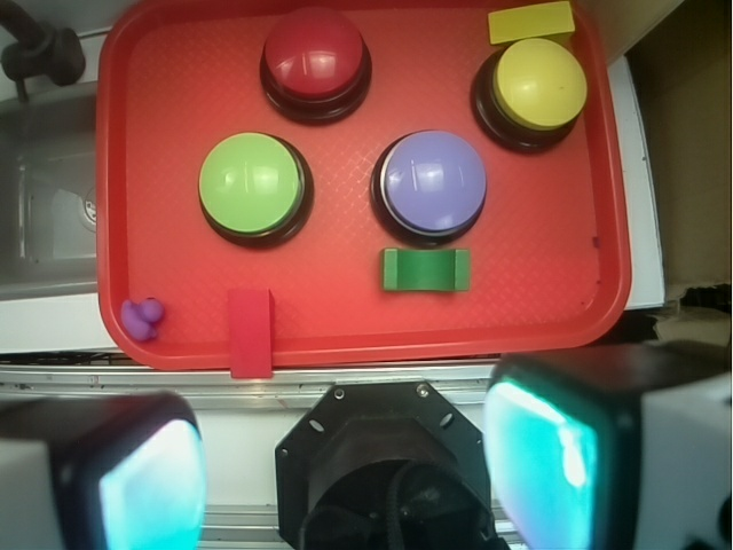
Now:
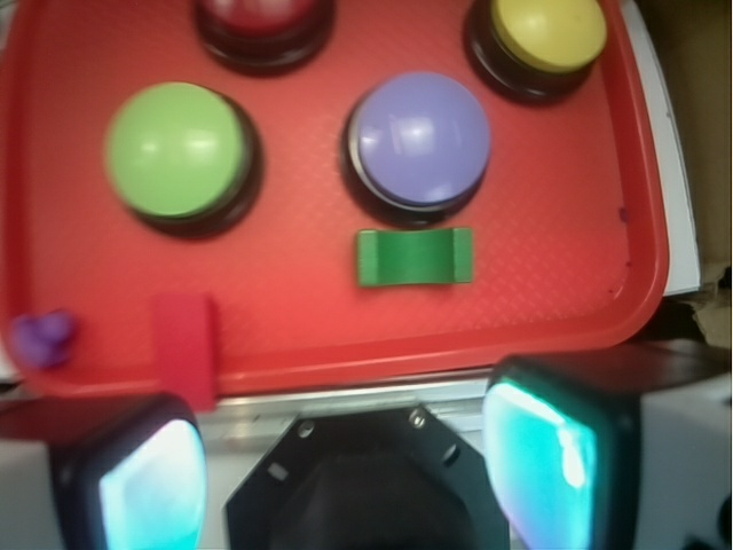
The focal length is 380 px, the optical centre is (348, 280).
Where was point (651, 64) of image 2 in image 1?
[631, 116]
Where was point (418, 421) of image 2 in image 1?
[423, 392]
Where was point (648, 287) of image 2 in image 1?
[612, 301]
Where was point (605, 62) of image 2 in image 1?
[588, 117]
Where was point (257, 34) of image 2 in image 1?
[313, 97]
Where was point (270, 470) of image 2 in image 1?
[311, 423]
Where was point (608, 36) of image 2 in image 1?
[590, 98]
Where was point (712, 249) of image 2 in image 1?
[677, 272]
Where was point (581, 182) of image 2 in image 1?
[561, 215]
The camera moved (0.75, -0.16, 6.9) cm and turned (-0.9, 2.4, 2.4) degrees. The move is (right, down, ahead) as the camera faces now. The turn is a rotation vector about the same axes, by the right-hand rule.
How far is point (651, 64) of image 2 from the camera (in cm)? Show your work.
In image 1: (631, 116)
Lens distortion: too large to triangulate
Depth ≈ 25.1 cm
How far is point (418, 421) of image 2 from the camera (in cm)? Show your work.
In image 1: (423, 392)
Lens distortion: small
Without the rotation = (423, 392) rotated by (0.9, -2.4, -2.4) degrees = (411, 382)
Disparity in y = 382 − 421 = -39 px
Pixels from centre = 382 − 280 = 102 px
Depth = (focal length × move down − pixels from centre × move ahead) / disparity = (380 × (-0.16) − 102 × 6.9) / (-39) = (-60.8 − 703.8) / (-39) = -764.6 / (-39) = 19.6 cm
